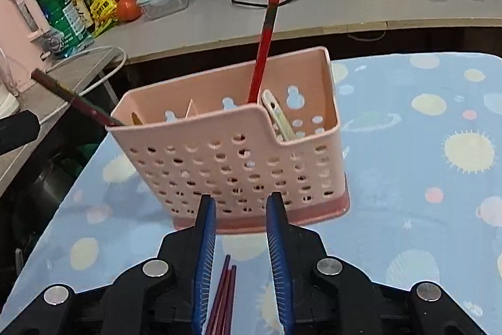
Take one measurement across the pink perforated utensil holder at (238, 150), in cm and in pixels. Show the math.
Real span ≈ 15.9 cm
Edges: (214, 69), (249, 232)
Span in the image = sqrt((249 - 214)^2 + (232 - 69)^2) = 167 px
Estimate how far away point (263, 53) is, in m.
0.252
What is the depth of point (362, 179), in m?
0.316
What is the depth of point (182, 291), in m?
0.072
